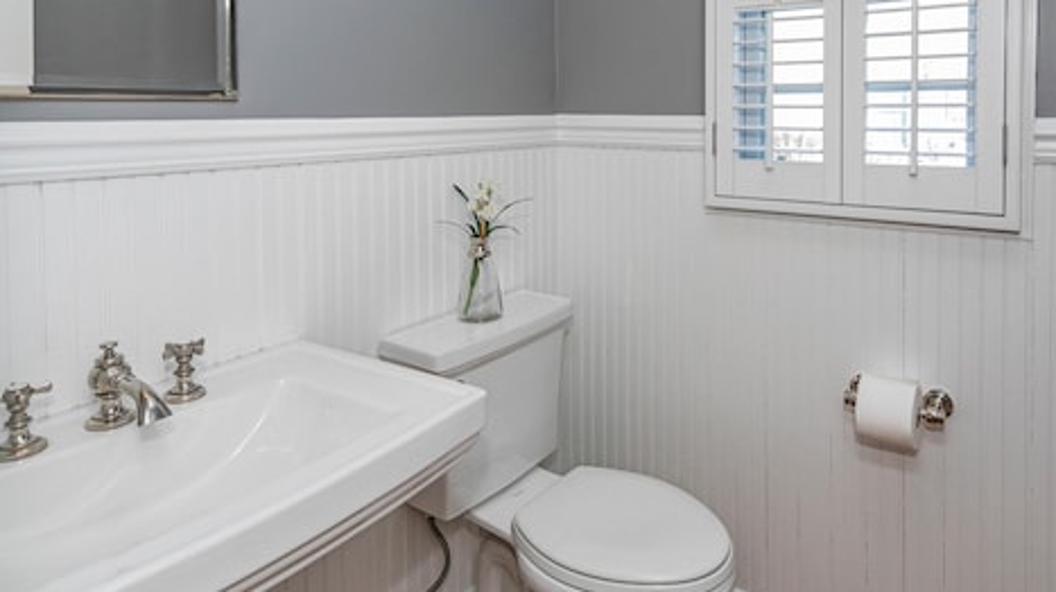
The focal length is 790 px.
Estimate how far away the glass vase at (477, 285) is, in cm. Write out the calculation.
Edge pixels: (479, 238), (479, 323)
Real size ≈ 19.5 cm
Apparent size = 323 - 238 = 85 px
Distance = focal length × real size / apparent size = 790 × 19.5 / 85 = 181.2 cm
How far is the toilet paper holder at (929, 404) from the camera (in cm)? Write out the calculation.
Edge pixels: (844, 390), (954, 411)
Real size ≈ 23.0 cm
Apparent size = √((954 - 844)² + (411 - 390)²) = 112 px
Distance = focal length × real size / apparent size = 790 × 23.0 / 112 = 162.2 cm
